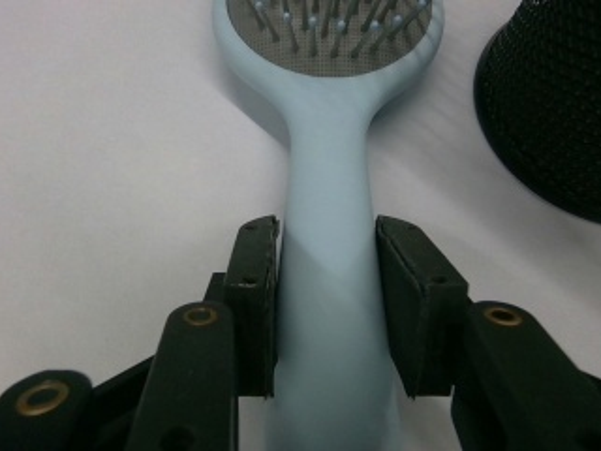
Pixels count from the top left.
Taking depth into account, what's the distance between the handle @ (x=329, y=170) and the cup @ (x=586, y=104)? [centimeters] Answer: 6.3
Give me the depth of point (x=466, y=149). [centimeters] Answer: 12.7
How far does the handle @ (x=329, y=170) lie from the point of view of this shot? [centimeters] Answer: 9.0
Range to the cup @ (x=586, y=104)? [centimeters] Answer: 9.7
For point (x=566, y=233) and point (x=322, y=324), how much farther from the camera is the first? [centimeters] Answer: 4.3
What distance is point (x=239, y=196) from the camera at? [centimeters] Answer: 12.0
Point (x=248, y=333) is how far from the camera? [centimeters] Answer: 6.9
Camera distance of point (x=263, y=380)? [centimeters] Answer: 7.2
